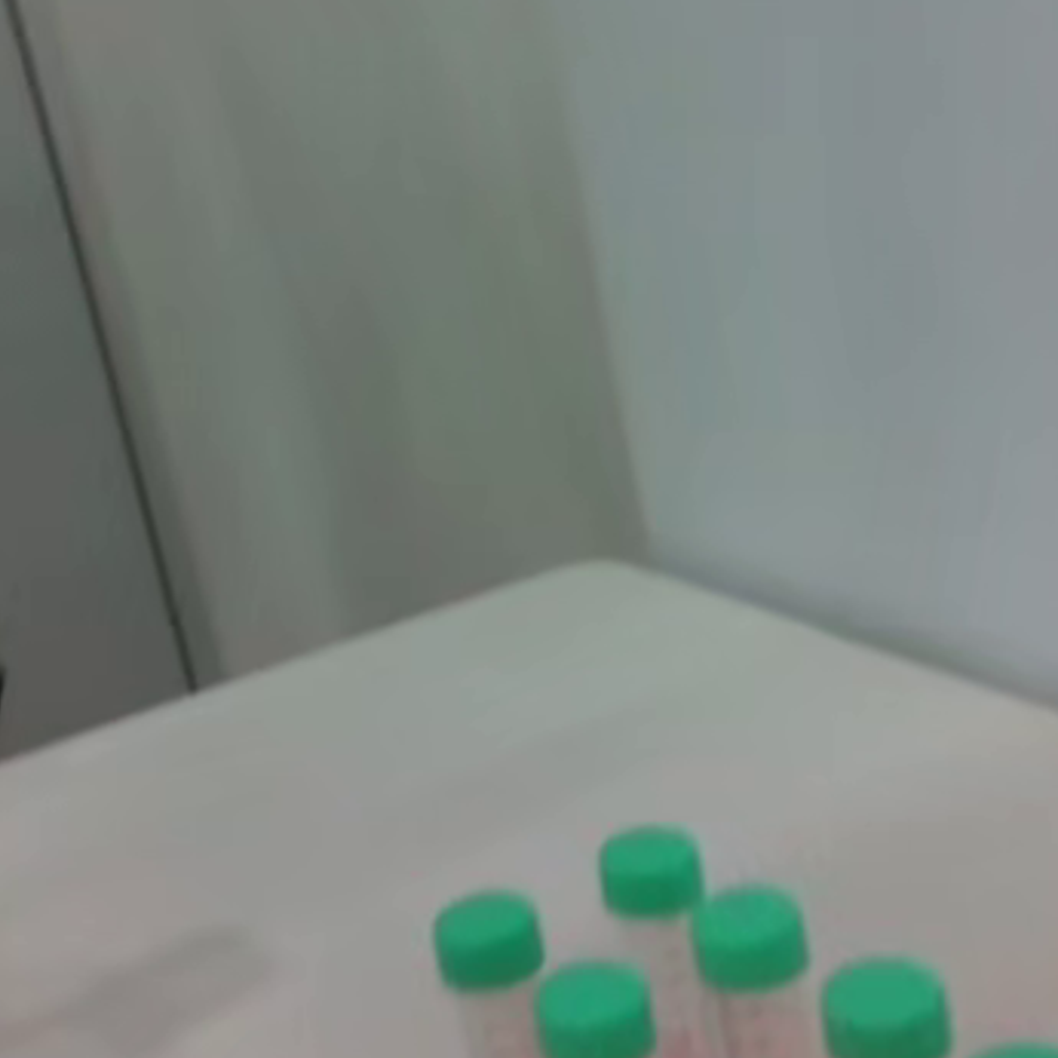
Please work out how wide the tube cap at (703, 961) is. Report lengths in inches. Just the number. 0.9
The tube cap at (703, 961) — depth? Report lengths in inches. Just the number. 15.2
